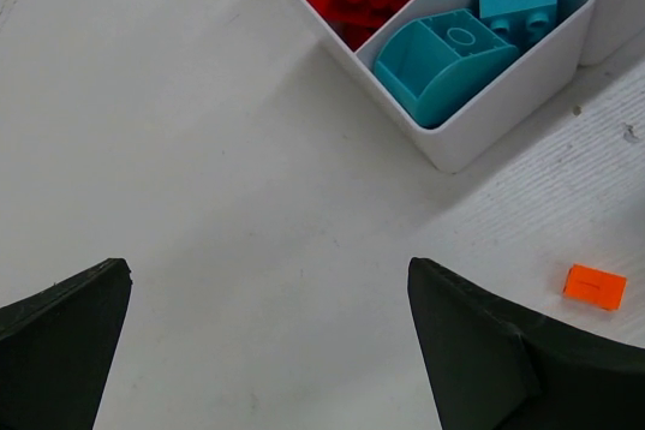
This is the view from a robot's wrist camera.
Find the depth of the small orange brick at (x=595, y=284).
219 millimetres
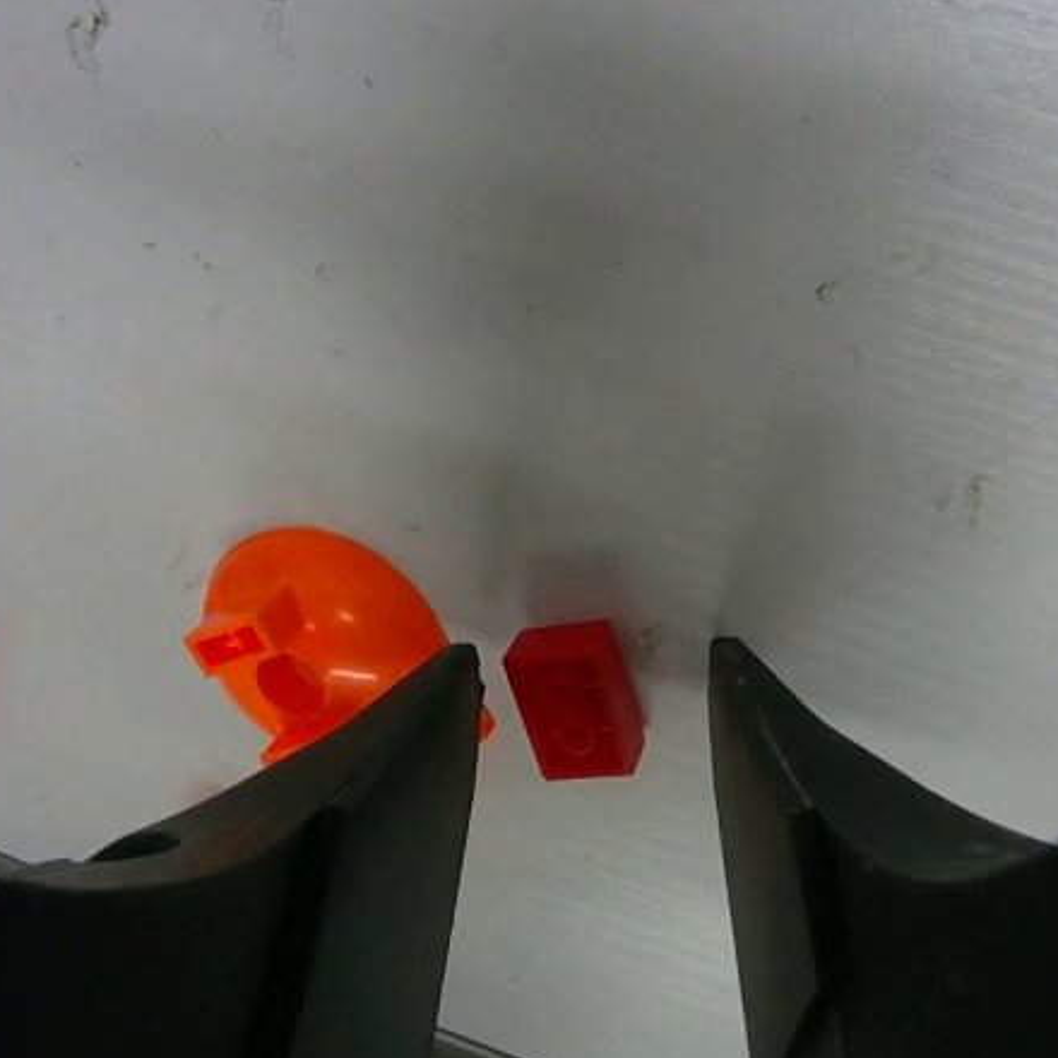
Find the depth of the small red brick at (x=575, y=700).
148 millimetres
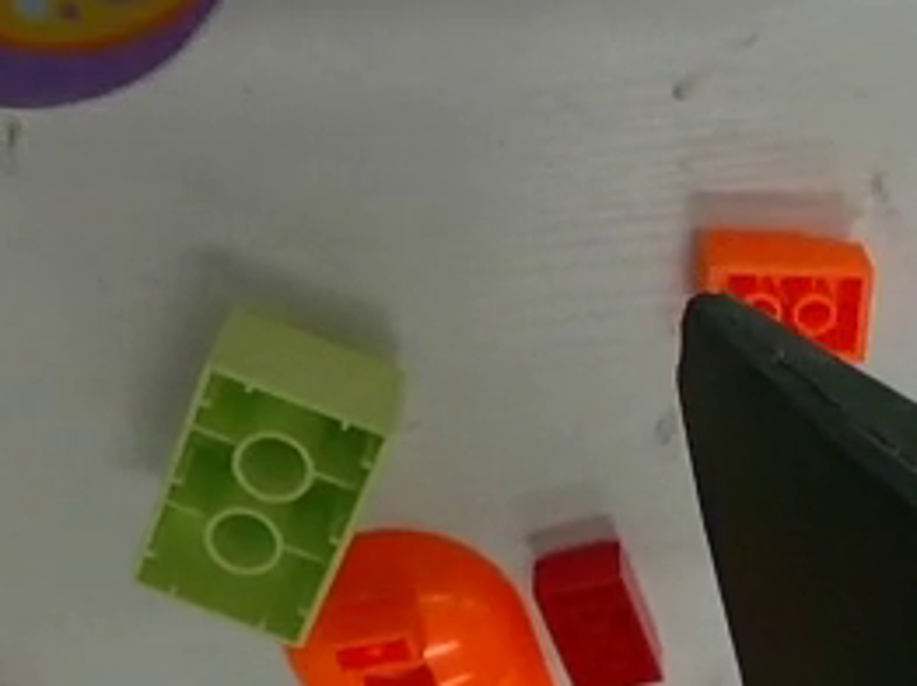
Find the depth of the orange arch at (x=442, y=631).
242 millimetres
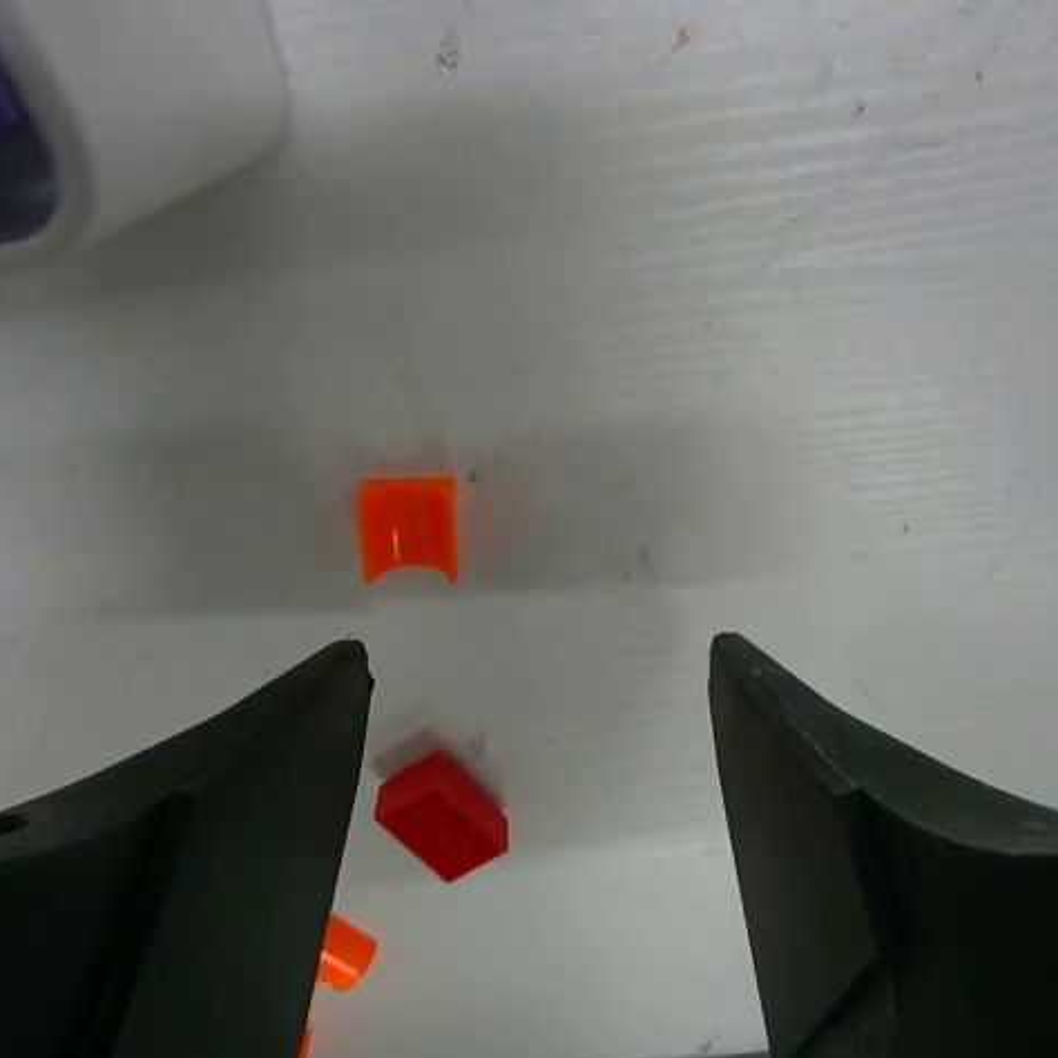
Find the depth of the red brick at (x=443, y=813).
174 millimetres
